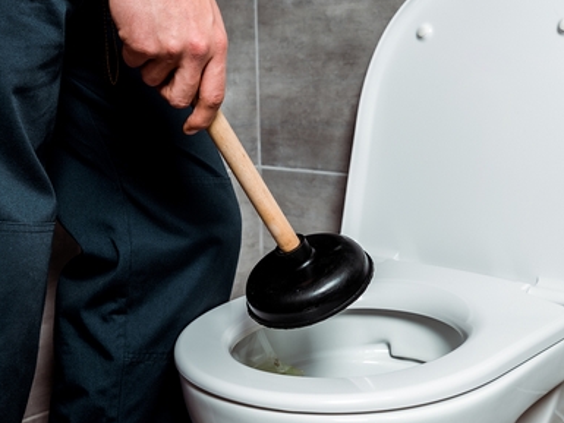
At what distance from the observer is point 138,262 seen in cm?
87

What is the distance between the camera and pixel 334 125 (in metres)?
1.27

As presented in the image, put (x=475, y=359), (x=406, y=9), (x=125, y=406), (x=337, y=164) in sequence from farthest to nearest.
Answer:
(x=337, y=164) > (x=406, y=9) > (x=125, y=406) > (x=475, y=359)

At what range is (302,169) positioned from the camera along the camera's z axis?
1332 millimetres

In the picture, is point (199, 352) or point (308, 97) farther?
point (308, 97)

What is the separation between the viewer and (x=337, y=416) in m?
0.66

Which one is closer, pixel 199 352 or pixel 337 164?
pixel 199 352

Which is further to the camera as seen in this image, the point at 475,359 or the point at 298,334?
the point at 298,334

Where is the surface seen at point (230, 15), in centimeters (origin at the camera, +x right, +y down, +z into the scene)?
(-9, -33, 131)

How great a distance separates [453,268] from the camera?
3.39 feet

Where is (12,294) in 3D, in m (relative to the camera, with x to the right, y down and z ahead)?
(-0.25, 0.08, 0.71)

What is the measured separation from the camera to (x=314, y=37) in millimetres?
1273

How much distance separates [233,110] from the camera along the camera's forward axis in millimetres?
1337

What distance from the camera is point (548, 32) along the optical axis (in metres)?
0.95

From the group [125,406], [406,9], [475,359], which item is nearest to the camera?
[475,359]

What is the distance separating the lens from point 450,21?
3.40ft

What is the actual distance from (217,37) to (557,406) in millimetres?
658

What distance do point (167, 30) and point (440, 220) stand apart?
1.71 feet

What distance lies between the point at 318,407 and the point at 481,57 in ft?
1.81

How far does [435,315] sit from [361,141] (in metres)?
0.30

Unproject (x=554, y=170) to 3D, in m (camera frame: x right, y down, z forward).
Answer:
(0.33, -0.05, 0.95)

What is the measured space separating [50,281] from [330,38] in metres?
0.58

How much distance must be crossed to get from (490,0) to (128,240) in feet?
1.81
